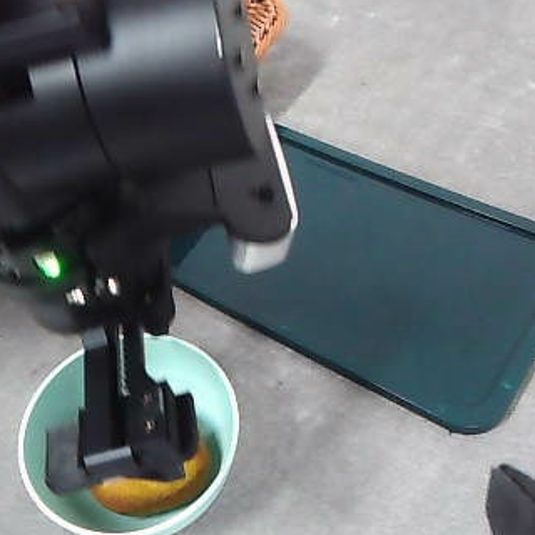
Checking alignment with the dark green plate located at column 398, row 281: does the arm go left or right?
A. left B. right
B
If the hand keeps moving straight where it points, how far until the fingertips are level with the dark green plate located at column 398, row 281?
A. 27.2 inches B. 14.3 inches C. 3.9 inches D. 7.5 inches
B
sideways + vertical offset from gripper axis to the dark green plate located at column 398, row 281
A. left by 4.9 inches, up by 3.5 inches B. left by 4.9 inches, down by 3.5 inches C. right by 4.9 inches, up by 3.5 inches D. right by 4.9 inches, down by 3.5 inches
D
